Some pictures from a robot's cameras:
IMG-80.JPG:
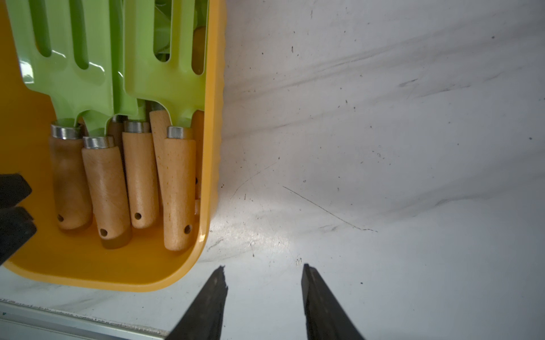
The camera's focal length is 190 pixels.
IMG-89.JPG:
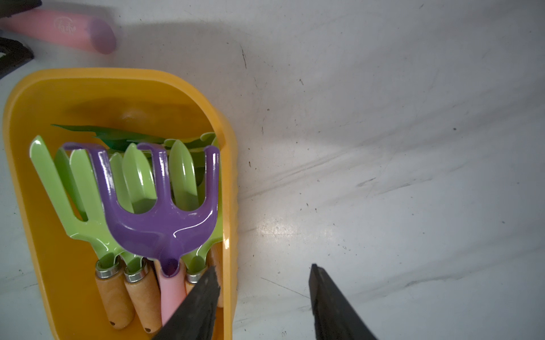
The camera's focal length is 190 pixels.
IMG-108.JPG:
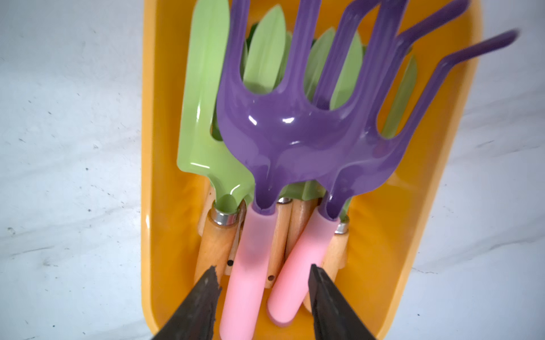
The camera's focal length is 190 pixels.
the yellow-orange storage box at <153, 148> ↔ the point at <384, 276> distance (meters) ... 0.157
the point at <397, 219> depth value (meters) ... 0.124
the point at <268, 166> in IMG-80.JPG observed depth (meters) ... 0.180
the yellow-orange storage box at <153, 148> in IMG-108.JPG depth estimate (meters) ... 0.092
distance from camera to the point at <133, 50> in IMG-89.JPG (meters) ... 0.172
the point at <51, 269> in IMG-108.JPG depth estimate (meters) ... 0.174
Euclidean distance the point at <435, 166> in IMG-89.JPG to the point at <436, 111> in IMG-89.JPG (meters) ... 0.042
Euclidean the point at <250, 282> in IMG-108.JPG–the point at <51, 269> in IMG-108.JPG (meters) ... 0.200
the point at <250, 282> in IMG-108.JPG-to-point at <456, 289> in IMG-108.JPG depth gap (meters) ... 0.101
